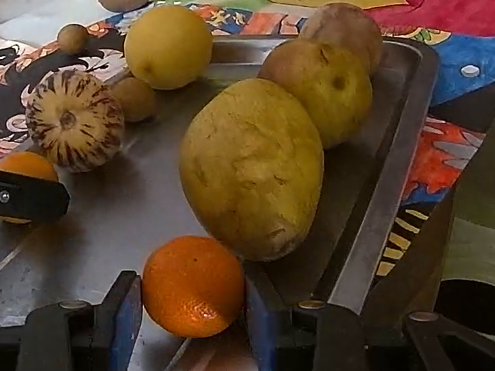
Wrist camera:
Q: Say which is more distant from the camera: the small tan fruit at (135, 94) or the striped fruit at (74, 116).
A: the small tan fruit
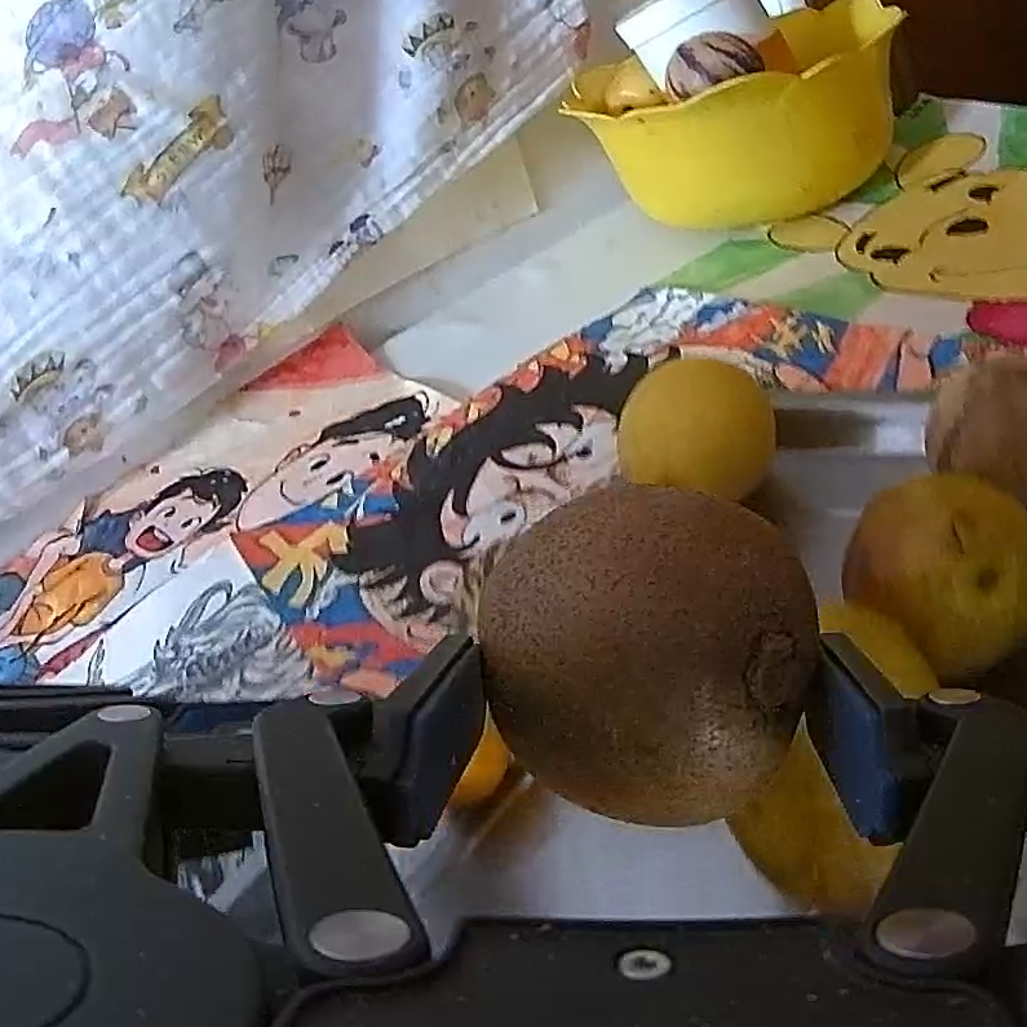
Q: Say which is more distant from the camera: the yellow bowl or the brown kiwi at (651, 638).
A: the yellow bowl
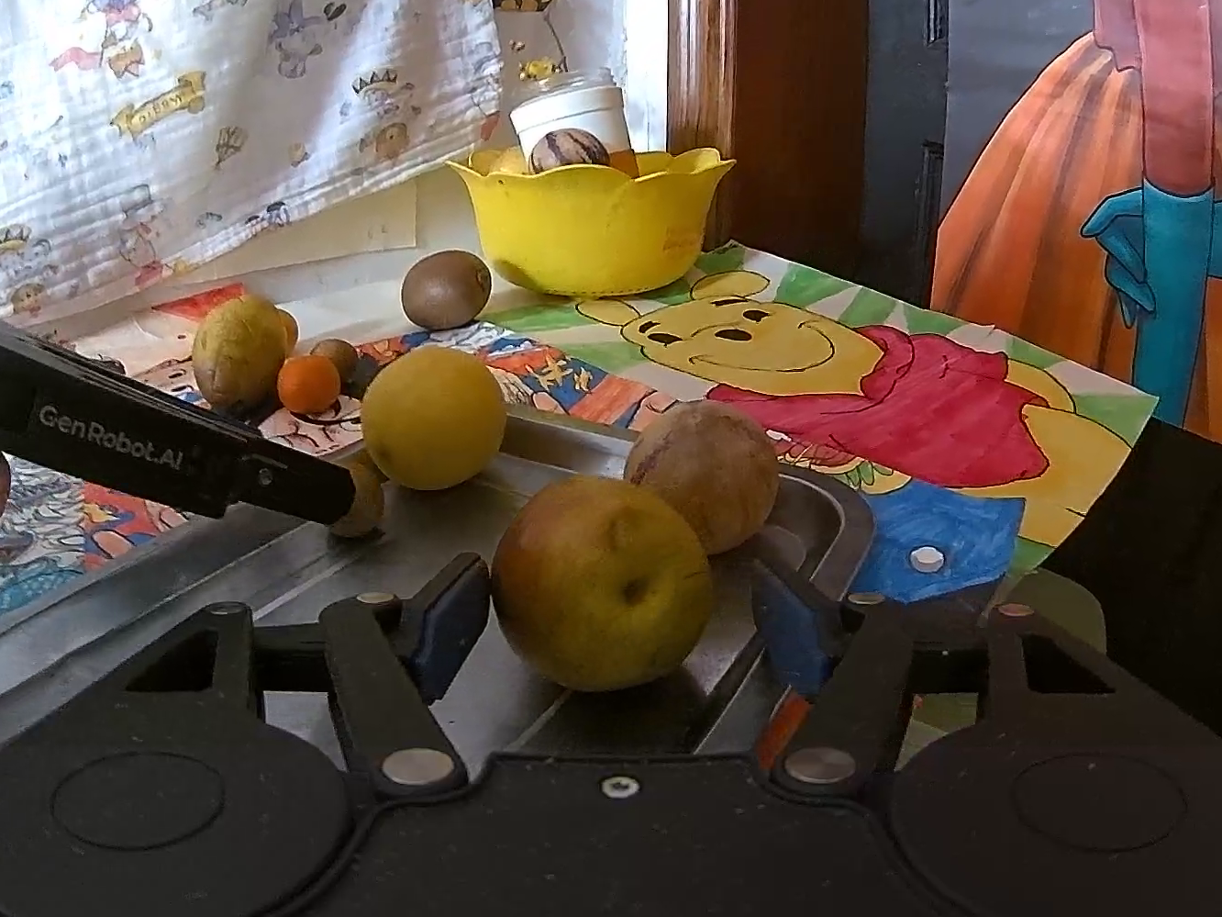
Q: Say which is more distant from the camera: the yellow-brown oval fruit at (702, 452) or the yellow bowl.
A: the yellow bowl
